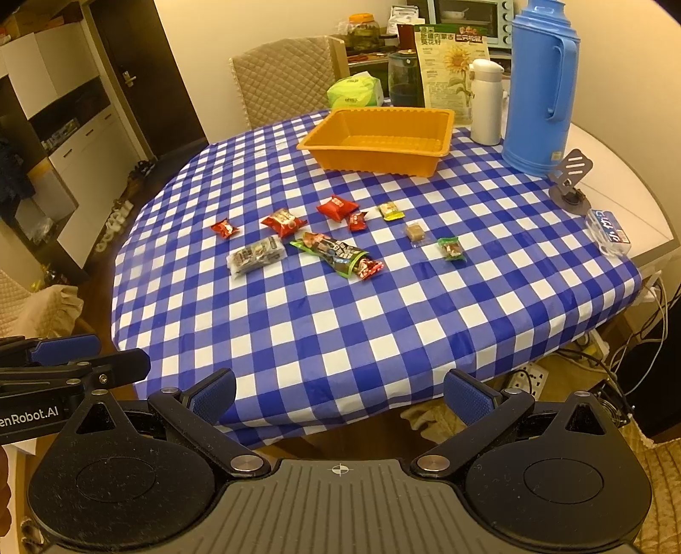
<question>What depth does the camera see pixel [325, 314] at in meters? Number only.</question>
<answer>0.385</answer>
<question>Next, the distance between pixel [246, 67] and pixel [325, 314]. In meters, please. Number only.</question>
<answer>1.243</answer>
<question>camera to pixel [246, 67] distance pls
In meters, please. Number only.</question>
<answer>1.051</answer>
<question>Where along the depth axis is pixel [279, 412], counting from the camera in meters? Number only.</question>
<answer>0.329</answer>
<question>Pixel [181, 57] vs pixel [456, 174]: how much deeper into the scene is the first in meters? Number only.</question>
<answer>0.570</answer>
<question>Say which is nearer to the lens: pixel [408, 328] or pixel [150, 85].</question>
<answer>pixel [408, 328]</answer>
